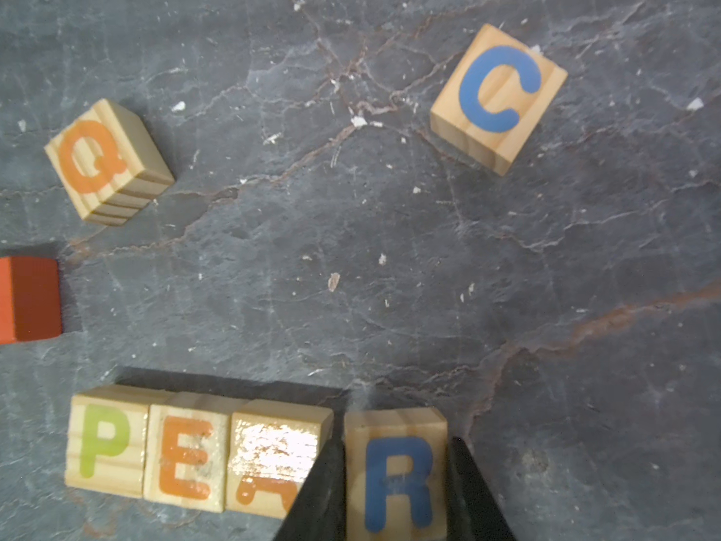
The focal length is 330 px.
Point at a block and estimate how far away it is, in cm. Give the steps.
Position in the image: (504, 84)
Endpoints: (454, 72), (535, 124)
Size in the image = √((535 − 454)² + (124 − 72)²) = 96 px
Physical size ≈ 3.0 cm
Depth = focal length × physical size / size in the image = 330 × 3.0 / 96 = 10.3 cm
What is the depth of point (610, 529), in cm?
10.6
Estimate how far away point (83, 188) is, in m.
0.116
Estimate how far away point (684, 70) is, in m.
0.108
